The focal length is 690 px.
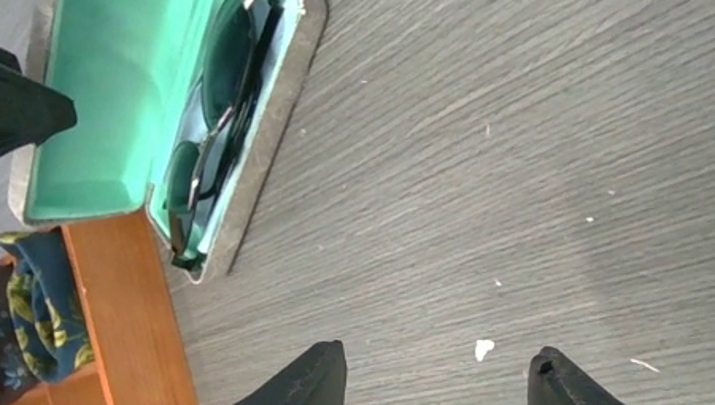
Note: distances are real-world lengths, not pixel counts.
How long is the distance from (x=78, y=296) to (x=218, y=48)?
0.544ft

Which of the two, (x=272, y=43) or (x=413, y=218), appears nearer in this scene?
(x=413, y=218)

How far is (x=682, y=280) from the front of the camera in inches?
7.81

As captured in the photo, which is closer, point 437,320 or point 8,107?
point 437,320

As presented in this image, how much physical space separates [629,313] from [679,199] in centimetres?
4.0

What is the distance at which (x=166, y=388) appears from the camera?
15.92 inches

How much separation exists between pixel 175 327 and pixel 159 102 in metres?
0.136

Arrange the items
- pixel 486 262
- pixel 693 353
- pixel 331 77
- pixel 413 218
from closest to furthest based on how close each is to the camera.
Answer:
pixel 693 353, pixel 486 262, pixel 413 218, pixel 331 77

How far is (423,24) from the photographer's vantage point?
26.7 centimetres

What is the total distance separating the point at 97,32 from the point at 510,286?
0.695ft

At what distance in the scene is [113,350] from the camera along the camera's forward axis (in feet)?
1.287

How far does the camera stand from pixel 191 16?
1.125 ft

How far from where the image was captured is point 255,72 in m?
0.318

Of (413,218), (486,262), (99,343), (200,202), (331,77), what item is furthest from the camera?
(99,343)

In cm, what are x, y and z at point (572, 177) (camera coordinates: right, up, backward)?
(7.2, 0.9, -22.4)

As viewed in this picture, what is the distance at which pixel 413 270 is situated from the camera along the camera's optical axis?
27.9 cm

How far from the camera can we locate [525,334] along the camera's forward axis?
24.1 centimetres

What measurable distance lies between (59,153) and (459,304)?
0.210 m

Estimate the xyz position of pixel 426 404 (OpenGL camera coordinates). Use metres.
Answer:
(0.029, -0.084, -0.279)

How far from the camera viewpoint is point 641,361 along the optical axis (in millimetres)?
209

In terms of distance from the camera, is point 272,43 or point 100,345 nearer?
point 272,43

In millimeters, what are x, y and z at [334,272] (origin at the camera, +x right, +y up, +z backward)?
(-10, -32, -315)

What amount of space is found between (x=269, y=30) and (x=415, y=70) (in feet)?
0.237
